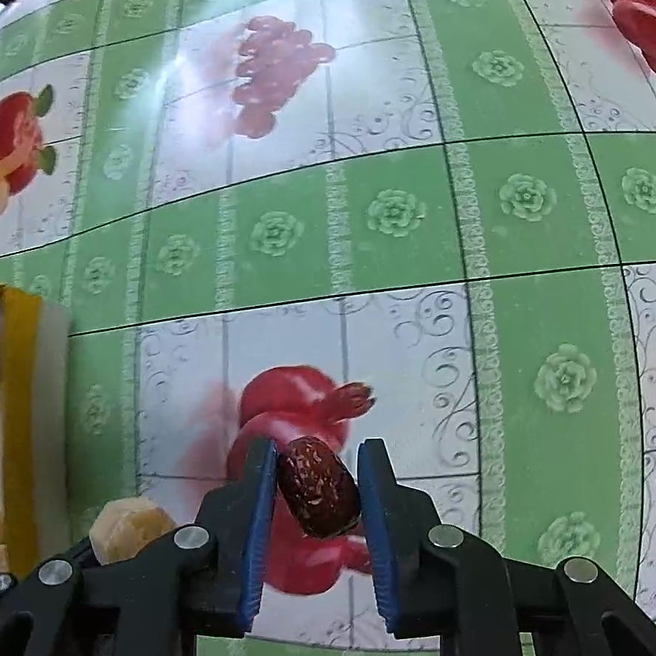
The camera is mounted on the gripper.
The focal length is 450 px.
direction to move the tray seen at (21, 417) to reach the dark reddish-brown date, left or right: right
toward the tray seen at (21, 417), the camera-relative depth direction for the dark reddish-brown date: farther
